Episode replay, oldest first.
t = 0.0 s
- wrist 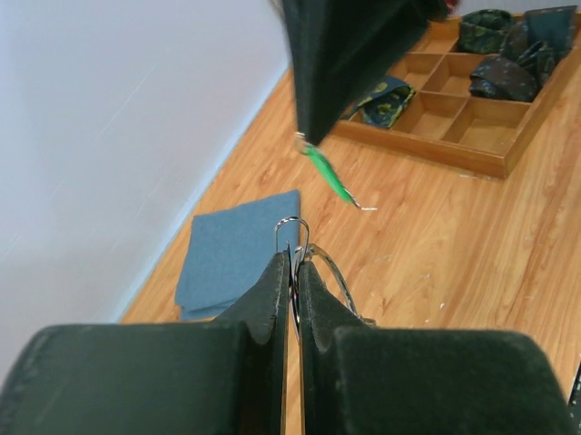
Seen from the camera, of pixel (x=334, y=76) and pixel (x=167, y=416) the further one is pixel (x=334, y=76).
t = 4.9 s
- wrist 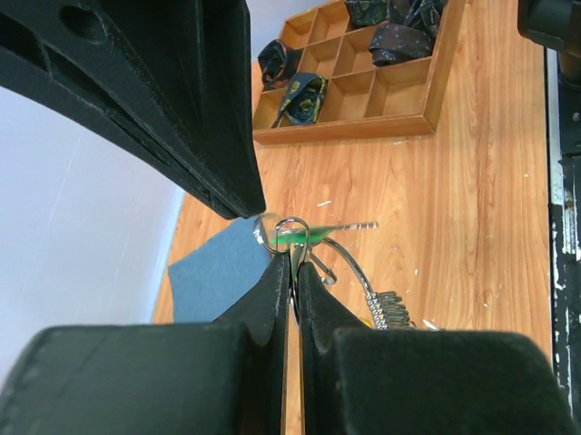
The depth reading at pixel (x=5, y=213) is 60.5 cm.
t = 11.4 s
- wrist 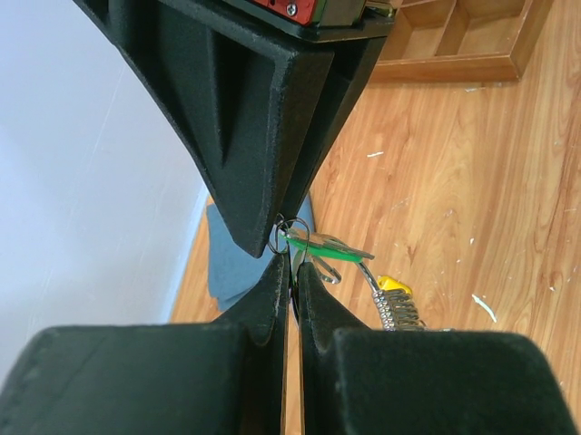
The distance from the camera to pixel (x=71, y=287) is 65.6 cm.
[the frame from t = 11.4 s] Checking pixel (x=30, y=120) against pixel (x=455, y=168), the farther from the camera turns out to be pixel (x=30, y=120).
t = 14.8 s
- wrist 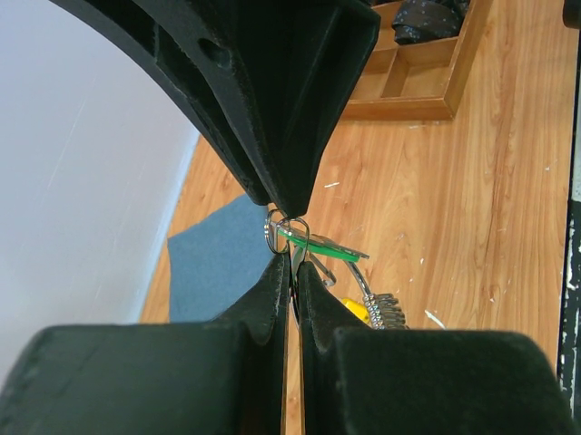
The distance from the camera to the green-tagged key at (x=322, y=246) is 18.0 cm.
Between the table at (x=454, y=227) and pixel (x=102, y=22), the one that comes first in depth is pixel (x=102, y=22).
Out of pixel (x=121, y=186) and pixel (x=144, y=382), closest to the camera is pixel (x=144, y=382).
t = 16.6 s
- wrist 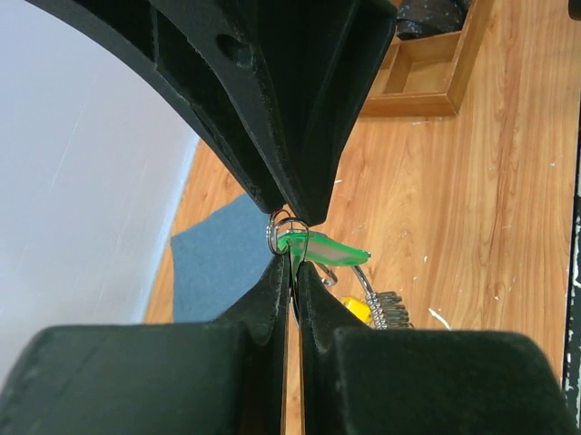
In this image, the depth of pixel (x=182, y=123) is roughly 83.0 cm.
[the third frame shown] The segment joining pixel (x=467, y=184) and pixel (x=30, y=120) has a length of 67.7 cm.
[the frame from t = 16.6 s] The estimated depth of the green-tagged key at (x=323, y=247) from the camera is 15.5 cm.
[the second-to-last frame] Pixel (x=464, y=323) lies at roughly 37.5 cm from the camera.
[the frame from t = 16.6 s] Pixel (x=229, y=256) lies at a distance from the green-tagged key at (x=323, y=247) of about 48.1 cm.
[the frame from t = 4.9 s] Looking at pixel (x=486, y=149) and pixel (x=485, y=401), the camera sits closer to pixel (x=485, y=401).
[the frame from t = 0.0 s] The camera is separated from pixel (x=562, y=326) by 36.0 cm.
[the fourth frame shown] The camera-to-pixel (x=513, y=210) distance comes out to 38.2 cm.
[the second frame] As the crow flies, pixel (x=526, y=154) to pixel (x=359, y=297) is 26.5 cm.
